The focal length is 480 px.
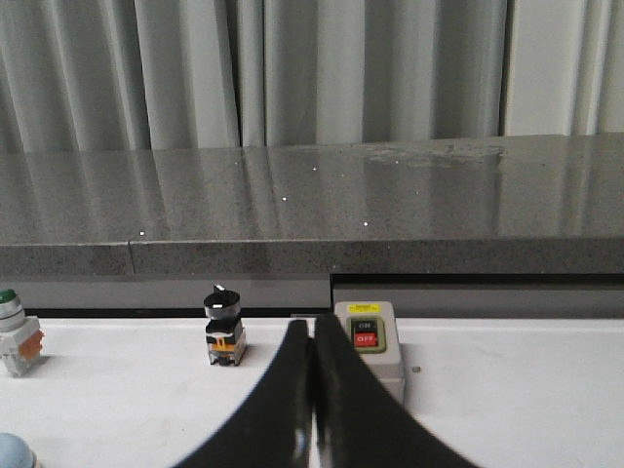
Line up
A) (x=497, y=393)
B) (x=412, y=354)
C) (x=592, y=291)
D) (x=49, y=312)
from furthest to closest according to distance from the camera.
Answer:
(x=49, y=312) → (x=592, y=291) → (x=412, y=354) → (x=497, y=393)

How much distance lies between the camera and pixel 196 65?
1074 millimetres

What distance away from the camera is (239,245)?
0.520 metres

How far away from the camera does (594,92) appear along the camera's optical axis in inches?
39.17

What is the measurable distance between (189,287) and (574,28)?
91.9cm

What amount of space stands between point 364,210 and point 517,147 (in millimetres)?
485

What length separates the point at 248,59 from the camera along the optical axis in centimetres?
104.8

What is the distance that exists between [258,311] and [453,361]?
22.4 cm

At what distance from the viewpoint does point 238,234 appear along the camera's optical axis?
0.542m

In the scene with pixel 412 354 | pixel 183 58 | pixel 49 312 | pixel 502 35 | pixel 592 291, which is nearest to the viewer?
pixel 412 354

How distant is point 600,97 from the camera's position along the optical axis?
39.62 inches

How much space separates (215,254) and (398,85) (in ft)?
2.410

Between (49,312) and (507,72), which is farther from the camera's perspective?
(507,72)

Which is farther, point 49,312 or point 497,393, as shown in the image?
point 49,312

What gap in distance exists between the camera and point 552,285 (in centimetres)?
51.0

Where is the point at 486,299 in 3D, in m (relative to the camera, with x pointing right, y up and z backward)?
(0.192, -0.084, -0.524)

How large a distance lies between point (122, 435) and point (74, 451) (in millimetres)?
35

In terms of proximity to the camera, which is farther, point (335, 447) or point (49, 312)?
point (49, 312)

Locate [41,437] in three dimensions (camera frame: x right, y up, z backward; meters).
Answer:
(-0.216, -0.173, -0.391)

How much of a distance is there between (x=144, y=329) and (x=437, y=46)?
2.725ft

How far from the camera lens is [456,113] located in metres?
1.101

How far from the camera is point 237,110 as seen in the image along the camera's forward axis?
3.665 ft

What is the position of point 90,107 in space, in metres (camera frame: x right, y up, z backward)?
(-0.523, 0.275, -1.157)
